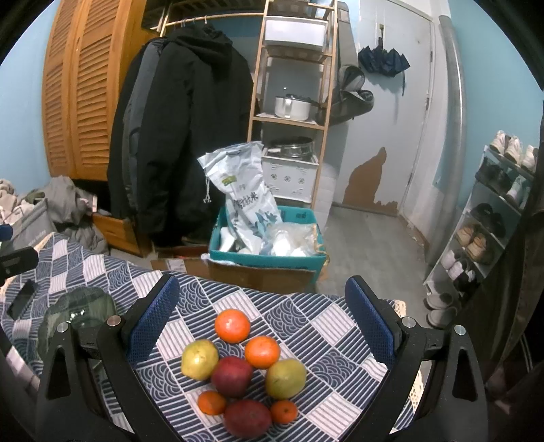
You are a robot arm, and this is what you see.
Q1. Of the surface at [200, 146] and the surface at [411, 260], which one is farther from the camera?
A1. The surface at [411, 260]

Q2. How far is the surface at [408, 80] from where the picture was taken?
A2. 105.5 cm

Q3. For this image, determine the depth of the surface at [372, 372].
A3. 28.6 cm

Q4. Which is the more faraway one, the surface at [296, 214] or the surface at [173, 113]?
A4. The surface at [296, 214]

